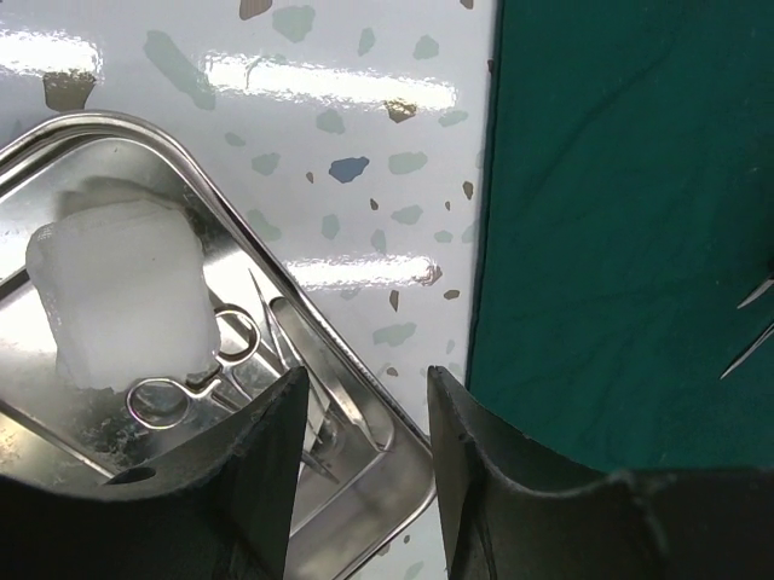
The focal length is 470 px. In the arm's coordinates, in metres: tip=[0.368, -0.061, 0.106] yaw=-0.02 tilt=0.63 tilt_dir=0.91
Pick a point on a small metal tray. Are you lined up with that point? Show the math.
Small metal tray: at (81, 160)
Where the gripper would land if lowered straight down: (322, 312)
Gap right in the picture: about -0.079 m
Gap up in the picture: about 0.059 m
Picture right, in the arm's axes = (cos(yaw), sin(yaw)) = (cos(-0.02), sin(-0.02)) = (1.000, -0.020)
Picture up, in the arm's axes = (-sin(yaw), cos(yaw)) = (0.020, 1.000)
Move = gap right * picture right + gap up * picture up = -0.079 * (1.000, -0.020) + 0.059 * (0.020, 1.000) = (-0.078, 0.061) m
Goal = tip + move = (0.368, -0.061) + (-0.078, 0.061) = (0.290, 0.000) m
Length of the move = sqrt((-0.078)^2 + 0.061^2) = 0.099 m
Lined up (within 0.02 m)? 0.099 >= 0.02, so no
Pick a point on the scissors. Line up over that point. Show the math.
Scissors: at (740, 359)
Where the gripper would land if lowered straight down: (322, 312)
Gap right in the picture: about 0.406 m
Gap up in the picture: about -0.127 m
Picture right, in the arm's axes = (cos(yaw), sin(yaw)) = (cos(-0.02), sin(-0.02)) = (1.000, -0.020)
Picture up, in the arm's axes = (-sin(yaw), cos(yaw)) = (0.020, 1.000)
Move = gap right * picture right + gap up * picture up = 0.406 * (1.000, -0.020) + (-0.127) * (0.020, 1.000) = (0.403, -0.135) m
Goal = tip + move = (0.368, -0.061) + (0.403, -0.135) = (0.771, -0.196) m
Length of the move = sqrt(0.403^2 + (-0.135)^2) = 0.425 m
Lined up before moving (within 0.02 m)? 0.425 >= 0.02, so no
